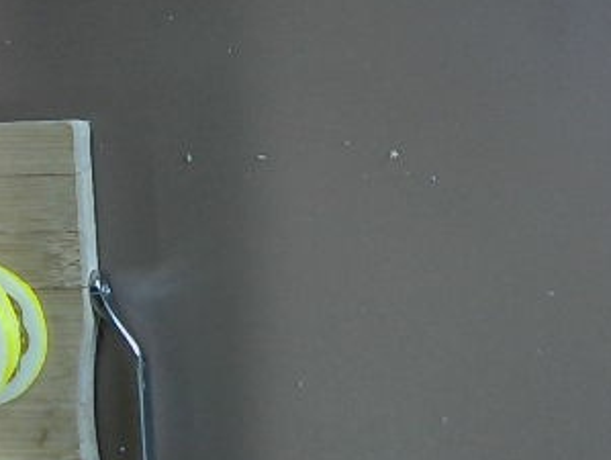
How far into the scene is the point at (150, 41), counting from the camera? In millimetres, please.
From the lens, the point at (150, 41) is about 371 millimetres away.
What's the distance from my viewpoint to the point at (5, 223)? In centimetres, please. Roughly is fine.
From the viewpoint of this photo, the point at (5, 223) is 37 centimetres away.
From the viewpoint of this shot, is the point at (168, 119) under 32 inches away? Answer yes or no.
Yes.
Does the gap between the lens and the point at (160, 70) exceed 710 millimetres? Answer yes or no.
No.
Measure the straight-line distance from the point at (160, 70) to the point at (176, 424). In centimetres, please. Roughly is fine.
As the crow flies, the point at (160, 70) to the point at (176, 424) is 14 centimetres.
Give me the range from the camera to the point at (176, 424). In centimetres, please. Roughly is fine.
From where the picture was taken, the point at (176, 424) is about 39 centimetres away.
